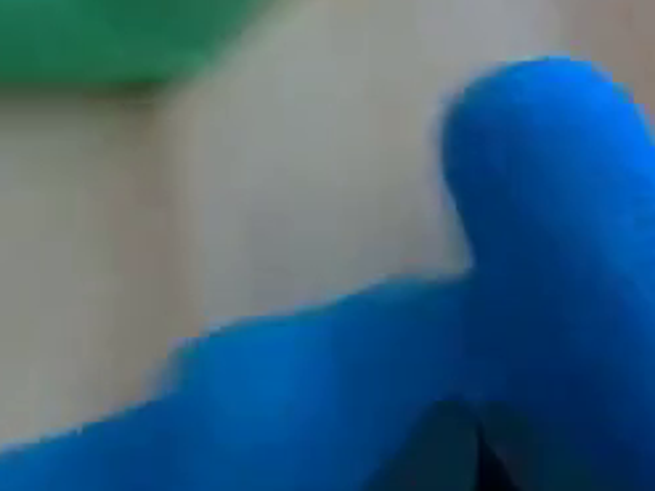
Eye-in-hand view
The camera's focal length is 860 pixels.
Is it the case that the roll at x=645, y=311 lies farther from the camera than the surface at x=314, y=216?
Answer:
no
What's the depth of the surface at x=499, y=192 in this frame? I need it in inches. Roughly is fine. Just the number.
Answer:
5
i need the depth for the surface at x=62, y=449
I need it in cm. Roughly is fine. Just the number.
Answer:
15
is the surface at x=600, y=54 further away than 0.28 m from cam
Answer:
no
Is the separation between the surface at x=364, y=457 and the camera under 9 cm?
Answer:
no
